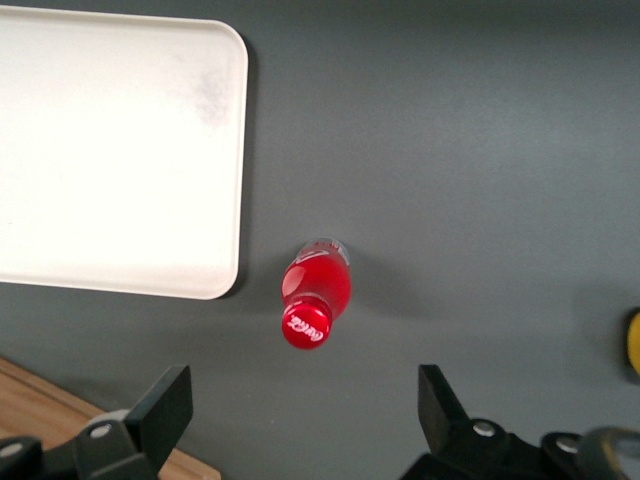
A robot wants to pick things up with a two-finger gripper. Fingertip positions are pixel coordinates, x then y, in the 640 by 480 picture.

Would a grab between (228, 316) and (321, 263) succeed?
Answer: No

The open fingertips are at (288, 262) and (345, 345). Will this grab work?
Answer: Yes

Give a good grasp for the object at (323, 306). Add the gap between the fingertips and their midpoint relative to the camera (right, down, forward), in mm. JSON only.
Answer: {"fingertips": [[272, 289], [351, 306]], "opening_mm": 50, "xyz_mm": [-8, 36, 238]}

